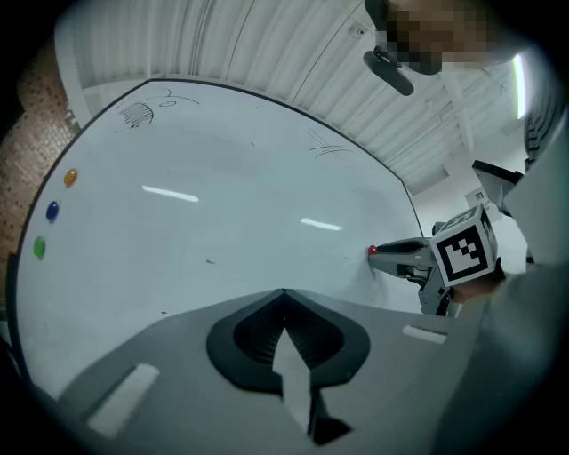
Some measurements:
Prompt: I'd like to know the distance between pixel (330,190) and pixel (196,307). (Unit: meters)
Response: About 0.280 m.

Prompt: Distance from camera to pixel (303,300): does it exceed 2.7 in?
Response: Yes.

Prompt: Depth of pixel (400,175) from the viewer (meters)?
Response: About 2.317 m.

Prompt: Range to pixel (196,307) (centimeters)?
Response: About 10.9 cm.

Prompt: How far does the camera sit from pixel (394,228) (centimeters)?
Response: About 33.4 cm.

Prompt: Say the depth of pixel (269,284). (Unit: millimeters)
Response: About 147 mm.

